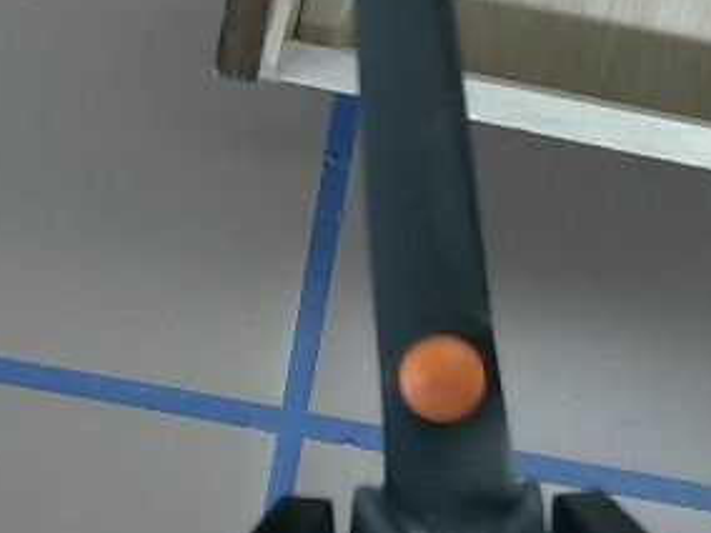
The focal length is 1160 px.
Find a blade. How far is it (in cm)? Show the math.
Position in the image: (449, 474)
Opposite edges: (361, 111), (461, 98)
Size in the image = √((461 - 361)² + (111 - 98)²) = 101 px
Real size ≈ 1.3 cm
Depth = focal length × real size / size in the image = 1160 × 1.3 / 101 = 14.9 cm
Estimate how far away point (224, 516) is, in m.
0.434
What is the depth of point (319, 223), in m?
0.422
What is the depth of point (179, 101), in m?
0.419
